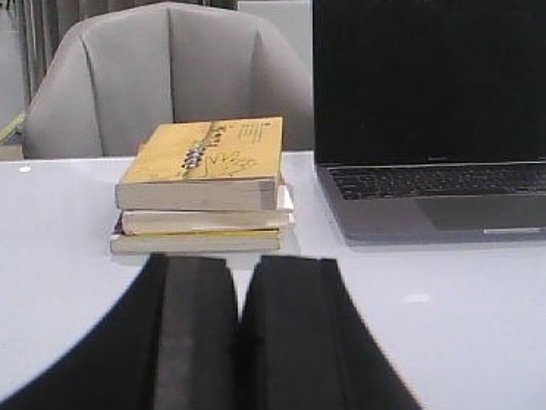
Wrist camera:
Is point column 441, row 175 more remote from the camera than point column 502, row 253?
A. No
B. Yes
Answer:
B.
i need the depth for point column 217, row 46
A. 250.1cm
B. 55.0cm
C. 117.3cm
D. 533.3cm
Answer:
C.
For point column 404, row 354 and point column 22, row 269, which is farther from the camera?
A. point column 22, row 269
B. point column 404, row 354
Answer:
A.
I want to know how far point column 502, row 254 is from the camera.
A. 64.9cm
B. 118.9cm
C. 217.8cm
D. 398.8cm
Answer:
A.
Is the camera more than 5cm away from point column 231, row 375?
A. No
B. Yes
Answer:
B.
What is the direct line distance between point column 217, row 46 and point column 22, row 269?
A. 64.5cm
B. 132.3cm
Answer:
A.
